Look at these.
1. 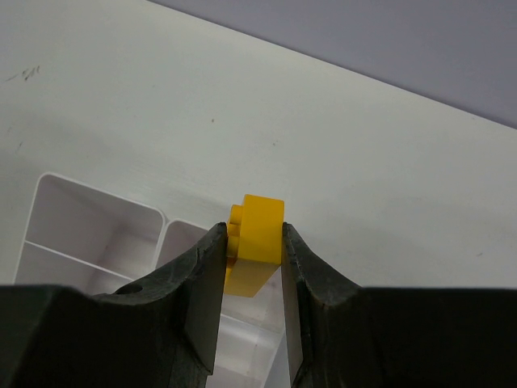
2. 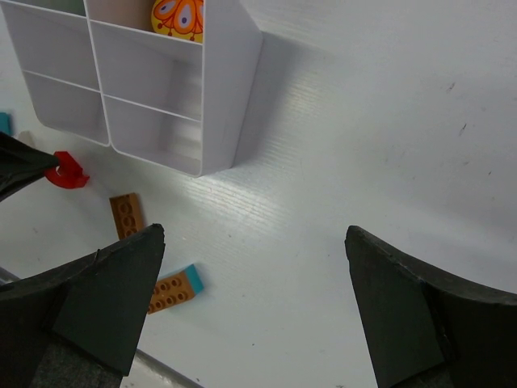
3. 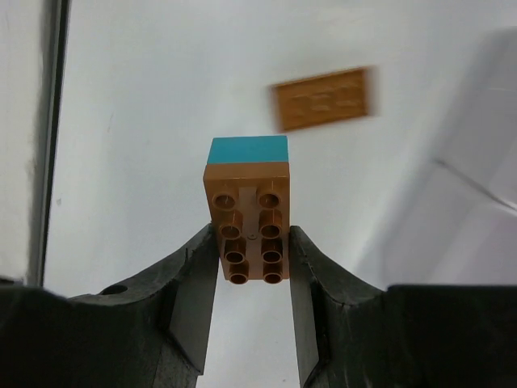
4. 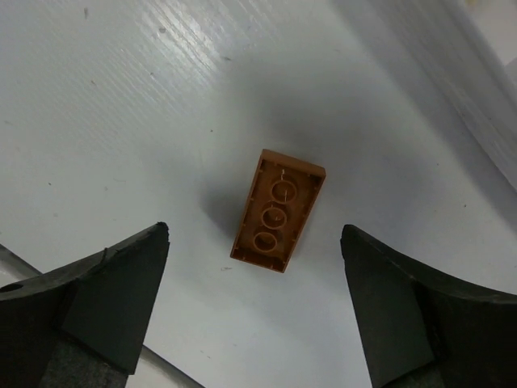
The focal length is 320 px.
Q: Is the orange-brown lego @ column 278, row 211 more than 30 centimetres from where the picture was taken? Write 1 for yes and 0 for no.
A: 0
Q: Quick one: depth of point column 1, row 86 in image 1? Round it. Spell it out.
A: thirty-nine centimetres
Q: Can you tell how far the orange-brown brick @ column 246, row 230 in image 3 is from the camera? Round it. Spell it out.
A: thirteen centimetres
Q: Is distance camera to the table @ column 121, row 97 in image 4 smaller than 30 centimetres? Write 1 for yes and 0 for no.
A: 1
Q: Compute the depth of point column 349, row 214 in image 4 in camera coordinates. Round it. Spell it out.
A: seventeen centimetres
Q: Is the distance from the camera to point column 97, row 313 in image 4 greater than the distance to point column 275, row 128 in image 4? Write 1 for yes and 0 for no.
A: 0
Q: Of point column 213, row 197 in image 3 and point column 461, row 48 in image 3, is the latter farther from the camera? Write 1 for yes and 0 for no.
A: 1
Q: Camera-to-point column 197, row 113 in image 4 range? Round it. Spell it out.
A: fifteen centimetres
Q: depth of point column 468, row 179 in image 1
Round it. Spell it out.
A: thirty-eight centimetres
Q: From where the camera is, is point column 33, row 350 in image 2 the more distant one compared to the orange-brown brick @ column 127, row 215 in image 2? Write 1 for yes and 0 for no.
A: 0
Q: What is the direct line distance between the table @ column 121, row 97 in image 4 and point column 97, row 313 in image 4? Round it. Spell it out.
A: ten centimetres
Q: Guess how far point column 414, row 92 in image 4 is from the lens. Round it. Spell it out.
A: fourteen centimetres
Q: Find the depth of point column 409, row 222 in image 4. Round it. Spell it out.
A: seventeen centimetres
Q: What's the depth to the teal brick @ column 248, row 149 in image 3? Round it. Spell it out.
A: thirteen centimetres
